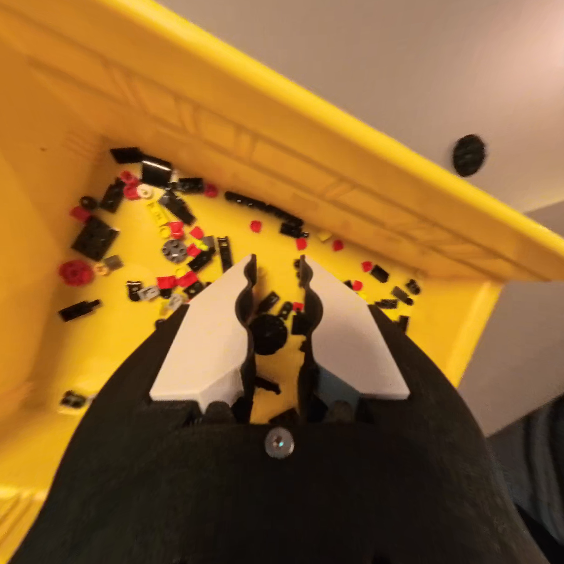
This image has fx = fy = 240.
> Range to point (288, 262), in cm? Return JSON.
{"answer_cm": 18.0}
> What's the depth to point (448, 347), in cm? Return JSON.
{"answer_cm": 17.5}
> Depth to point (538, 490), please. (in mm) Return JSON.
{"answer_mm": 319}
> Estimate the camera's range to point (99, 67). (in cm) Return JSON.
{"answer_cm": 8.3}
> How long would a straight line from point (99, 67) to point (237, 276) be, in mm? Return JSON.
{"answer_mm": 89}
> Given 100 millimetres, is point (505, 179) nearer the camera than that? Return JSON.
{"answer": false}
